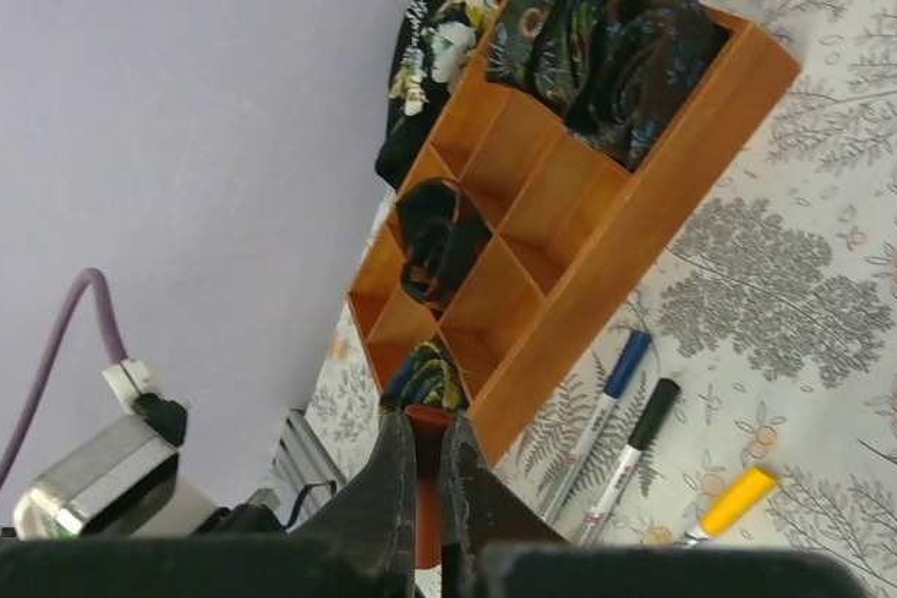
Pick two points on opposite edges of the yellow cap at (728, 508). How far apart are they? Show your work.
Physical size ≈ 4.2 cm
Opposite edges: (705, 532), (766, 470)
Size in the image = √((766 - 705)² + (532 - 470)²) = 87 px
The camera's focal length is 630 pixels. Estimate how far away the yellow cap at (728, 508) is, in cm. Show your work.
Distance = focal length × physical size / size in the image = 630 × 4.2 / 87 = 30.4 cm
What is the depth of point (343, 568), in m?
0.04
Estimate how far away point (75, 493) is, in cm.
19.8
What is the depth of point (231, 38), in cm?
65.3
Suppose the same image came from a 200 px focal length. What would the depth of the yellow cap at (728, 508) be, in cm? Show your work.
Distance = focal length × physical size / size in the image = 200 × 4.2 / 87 = 9.7 cm
